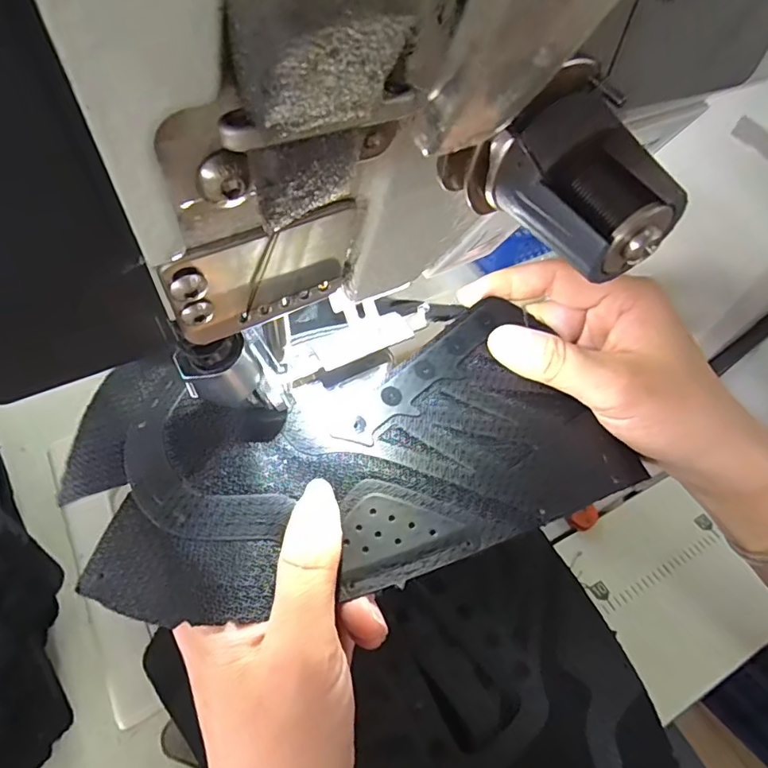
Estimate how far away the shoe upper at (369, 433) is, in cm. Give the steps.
Endpoints: (81, 573), (647, 473)
Actual span ≈ 22.5 cm
Span in the image = √((647 − 81)² + (573 − 473)²) = 575 px
Focal length ≈ 520 px
Distance = focal length × actual span / span in the image = 520 × 22.5 / 575 = 20.3 cm
